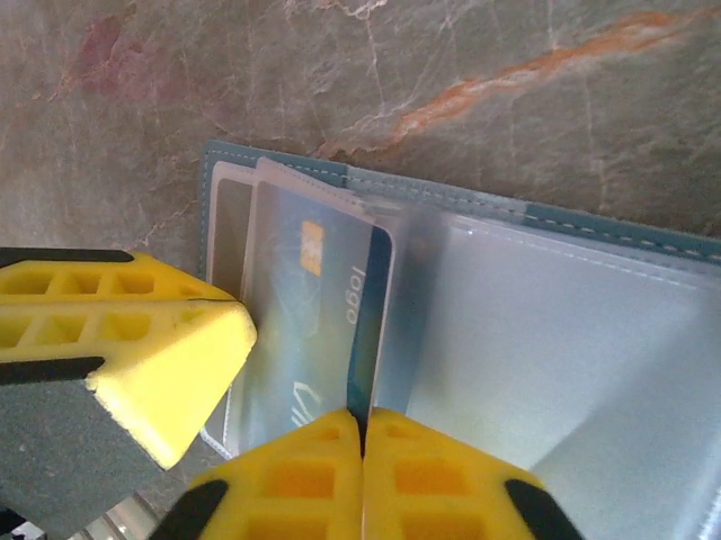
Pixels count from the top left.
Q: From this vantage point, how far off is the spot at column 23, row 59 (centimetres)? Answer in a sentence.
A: The range from the camera to the spot at column 23, row 59 is 23.6 cm.
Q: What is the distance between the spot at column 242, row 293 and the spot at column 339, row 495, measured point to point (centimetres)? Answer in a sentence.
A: A string stretched from the spot at column 242, row 293 to the spot at column 339, row 495 would measure 7.8 cm.
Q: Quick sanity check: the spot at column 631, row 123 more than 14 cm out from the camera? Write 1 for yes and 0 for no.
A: 0
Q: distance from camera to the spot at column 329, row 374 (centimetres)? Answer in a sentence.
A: Seen from the camera, the spot at column 329, row 374 lies at a depth of 10.0 cm.
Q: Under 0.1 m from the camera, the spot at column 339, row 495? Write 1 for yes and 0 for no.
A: 1
